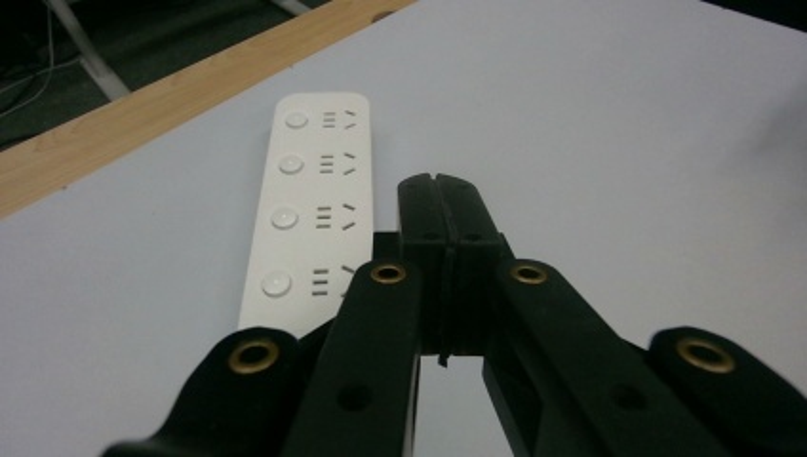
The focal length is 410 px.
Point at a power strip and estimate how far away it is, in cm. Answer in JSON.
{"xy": [313, 238], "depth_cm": 23.0}
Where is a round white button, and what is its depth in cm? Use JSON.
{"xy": [276, 284], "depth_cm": 21.1}
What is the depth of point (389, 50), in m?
0.394
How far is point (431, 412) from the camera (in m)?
0.206
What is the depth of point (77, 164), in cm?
31.8
